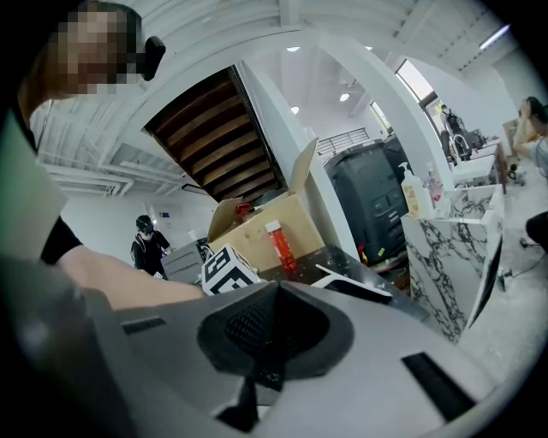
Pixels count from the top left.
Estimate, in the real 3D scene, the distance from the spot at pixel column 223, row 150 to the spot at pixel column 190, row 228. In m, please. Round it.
2.2 metres
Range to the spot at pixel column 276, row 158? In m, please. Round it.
2.3 metres
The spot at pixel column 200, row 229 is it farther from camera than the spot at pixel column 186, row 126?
No
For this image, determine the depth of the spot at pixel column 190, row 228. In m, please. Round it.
2.8 metres
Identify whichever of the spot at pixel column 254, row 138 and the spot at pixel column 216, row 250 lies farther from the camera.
The spot at pixel column 254, row 138
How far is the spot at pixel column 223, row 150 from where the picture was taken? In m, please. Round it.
1.7 metres
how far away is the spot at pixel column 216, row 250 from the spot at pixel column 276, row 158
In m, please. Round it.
2.1 metres
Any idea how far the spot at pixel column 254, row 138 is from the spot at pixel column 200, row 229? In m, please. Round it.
1.5 metres
